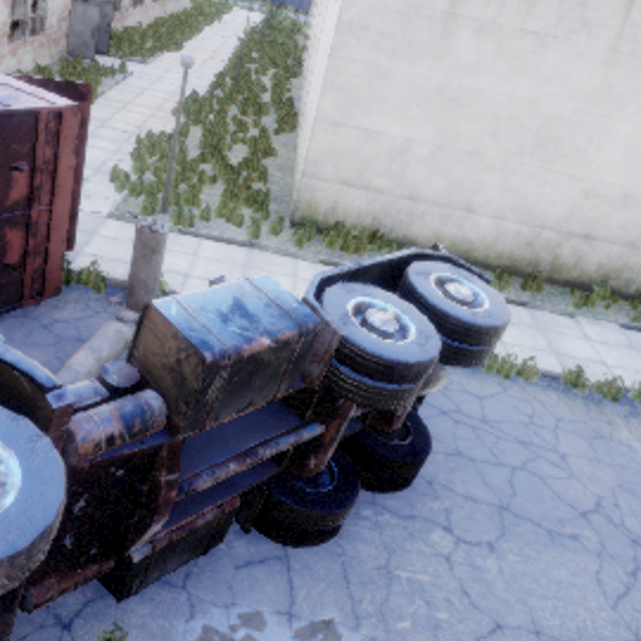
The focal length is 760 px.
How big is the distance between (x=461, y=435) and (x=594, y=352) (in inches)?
204

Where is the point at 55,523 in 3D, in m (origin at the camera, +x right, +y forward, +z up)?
(-1.51, 4.27, -1.14)

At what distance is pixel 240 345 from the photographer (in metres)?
5.89

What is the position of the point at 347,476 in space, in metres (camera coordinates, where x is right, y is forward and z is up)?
(0.27, 8.70, -1.72)

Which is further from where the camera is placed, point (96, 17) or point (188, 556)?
point (96, 17)

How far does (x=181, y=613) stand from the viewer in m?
7.20

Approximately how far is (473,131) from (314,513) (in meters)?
11.0

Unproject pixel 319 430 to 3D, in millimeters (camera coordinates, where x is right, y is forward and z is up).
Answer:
(-40, 7921, -1114)

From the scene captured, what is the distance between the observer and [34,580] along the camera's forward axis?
6100 millimetres

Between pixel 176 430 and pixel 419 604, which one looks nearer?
pixel 176 430

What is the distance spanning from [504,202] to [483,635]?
11250 millimetres

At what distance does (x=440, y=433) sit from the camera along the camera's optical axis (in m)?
11.1

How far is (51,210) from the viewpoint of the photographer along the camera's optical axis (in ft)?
35.9

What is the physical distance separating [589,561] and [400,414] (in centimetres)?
278

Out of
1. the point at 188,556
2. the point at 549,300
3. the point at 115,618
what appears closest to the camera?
the point at 115,618

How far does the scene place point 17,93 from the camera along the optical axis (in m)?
10.4

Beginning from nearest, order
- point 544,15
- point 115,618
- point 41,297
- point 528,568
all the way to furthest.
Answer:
point 115,618 < point 528,568 < point 41,297 < point 544,15

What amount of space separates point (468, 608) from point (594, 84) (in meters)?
12.0

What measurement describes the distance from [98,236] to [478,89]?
27.9ft

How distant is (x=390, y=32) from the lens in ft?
51.1

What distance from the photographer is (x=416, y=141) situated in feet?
54.5

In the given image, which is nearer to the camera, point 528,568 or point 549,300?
point 528,568

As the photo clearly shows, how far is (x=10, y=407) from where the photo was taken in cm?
507
